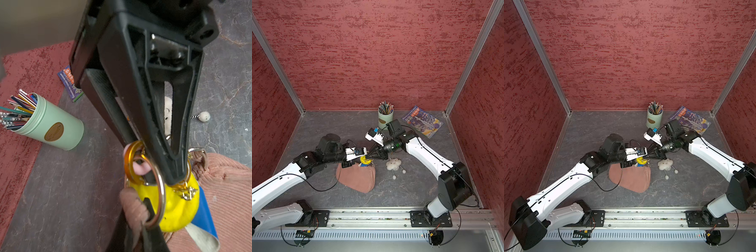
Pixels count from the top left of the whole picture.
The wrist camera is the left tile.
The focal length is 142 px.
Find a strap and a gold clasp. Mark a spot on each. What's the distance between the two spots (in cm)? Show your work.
Strap: at (130, 207), depth ≈ 7.5 cm
Gold clasp: at (126, 163), depth ≈ 8.8 cm
Offset across the image ≈ 1.9 cm
Depth offset = 8.8 - 7.5 = 1.3 cm
Straight-line distance = √(offset across the image² + depth offset²) = √(1.9² + 1.3²) = 2.3 cm
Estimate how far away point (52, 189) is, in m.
0.424
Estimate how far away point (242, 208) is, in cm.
20.2
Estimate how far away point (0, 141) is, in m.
0.450
